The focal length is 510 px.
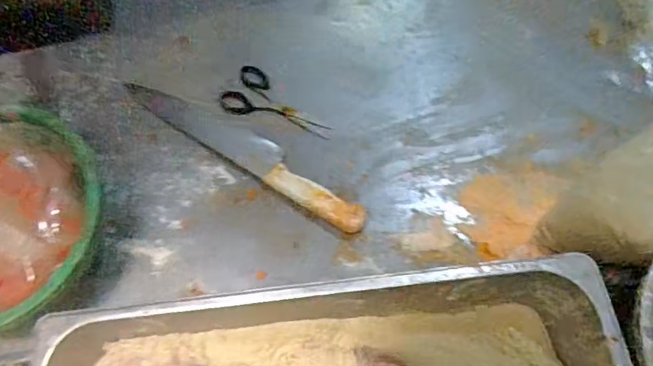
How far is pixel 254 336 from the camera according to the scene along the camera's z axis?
534 millimetres

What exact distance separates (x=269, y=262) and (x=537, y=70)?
1.511 ft

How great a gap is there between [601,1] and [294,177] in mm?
547

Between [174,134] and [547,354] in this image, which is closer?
[547,354]

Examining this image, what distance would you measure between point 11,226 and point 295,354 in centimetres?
34.4

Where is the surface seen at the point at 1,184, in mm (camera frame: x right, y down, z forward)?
(-359, 2, 540)

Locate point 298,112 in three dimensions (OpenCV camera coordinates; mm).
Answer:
(-40, -97, 712)

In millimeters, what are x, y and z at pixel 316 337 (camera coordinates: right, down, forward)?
(-12, 165, 535)

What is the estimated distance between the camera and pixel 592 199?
0.56 metres

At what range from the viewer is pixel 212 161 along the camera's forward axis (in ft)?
2.20

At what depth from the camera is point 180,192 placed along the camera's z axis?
65.0 cm

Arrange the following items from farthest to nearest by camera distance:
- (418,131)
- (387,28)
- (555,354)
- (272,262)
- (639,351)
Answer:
(387,28), (418,131), (272,262), (555,354), (639,351)

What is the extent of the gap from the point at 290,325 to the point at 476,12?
54.2 cm

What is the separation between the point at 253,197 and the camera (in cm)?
63.7

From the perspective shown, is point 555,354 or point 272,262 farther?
point 272,262

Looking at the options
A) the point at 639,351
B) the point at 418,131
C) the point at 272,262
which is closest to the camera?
the point at 639,351

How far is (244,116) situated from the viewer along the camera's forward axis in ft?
2.31

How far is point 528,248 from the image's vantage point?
604mm

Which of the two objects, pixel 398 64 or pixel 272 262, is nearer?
pixel 272 262

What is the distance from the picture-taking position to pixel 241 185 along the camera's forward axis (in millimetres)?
647

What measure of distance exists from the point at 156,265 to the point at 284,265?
0.519 feet

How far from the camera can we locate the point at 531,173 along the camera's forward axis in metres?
0.66

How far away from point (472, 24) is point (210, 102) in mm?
398
